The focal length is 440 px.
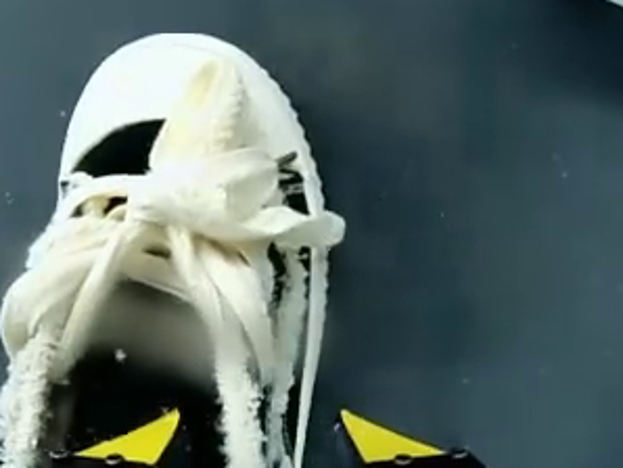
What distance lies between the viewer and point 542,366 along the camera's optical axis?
19.8cm

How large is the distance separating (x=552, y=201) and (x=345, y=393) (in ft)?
0.466

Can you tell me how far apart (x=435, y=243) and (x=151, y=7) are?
0.173 m

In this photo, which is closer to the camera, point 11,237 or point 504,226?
point 11,237

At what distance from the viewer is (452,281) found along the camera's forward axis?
0.635 ft

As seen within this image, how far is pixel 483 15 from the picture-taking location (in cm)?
20.7

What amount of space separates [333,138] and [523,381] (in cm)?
15.0

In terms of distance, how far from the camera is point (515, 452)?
193 millimetres

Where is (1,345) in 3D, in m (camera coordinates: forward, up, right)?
(0.159, -0.049, -0.139)

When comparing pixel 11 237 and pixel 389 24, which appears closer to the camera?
pixel 11 237

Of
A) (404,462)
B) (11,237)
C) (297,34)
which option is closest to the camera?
(404,462)

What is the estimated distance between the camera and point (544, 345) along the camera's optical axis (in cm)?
19.9

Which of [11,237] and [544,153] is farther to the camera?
[544,153]

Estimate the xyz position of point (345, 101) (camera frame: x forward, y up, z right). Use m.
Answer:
(0.192, 0.059, 0.016)

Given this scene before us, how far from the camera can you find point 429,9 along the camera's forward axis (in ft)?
0.665

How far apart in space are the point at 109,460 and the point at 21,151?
0.155m

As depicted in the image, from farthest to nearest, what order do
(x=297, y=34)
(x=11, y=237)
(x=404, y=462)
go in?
(x=297, y=34), (x=11, y=237), (x=404, y=462)

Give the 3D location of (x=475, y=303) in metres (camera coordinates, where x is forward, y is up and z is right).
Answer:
(0.195, -0.031, 0.077)

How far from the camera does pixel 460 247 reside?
7.69 inches

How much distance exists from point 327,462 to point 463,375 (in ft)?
0.244

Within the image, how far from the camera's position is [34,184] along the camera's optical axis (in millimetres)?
168

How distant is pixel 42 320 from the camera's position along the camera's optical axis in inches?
3.42

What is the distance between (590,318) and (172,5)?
0.268m
